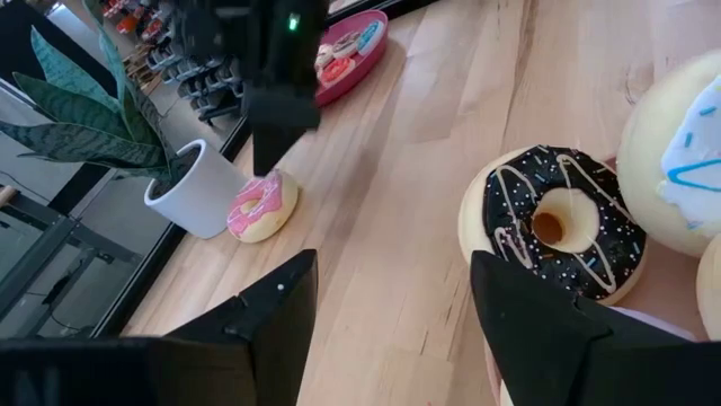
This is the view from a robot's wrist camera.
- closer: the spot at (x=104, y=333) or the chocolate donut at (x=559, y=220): The chocolate donut at (x=559, y=220).
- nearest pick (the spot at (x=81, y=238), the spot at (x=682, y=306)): The spot at (x=682, y=306).
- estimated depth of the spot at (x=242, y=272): 0.356 meters.
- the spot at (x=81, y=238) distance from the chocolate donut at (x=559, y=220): 2.984 meters.
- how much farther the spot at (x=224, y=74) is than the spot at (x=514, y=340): 2.976 meters.
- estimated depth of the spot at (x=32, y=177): 3.527 meters.
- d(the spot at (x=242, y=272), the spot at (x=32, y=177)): 4.462 meters.
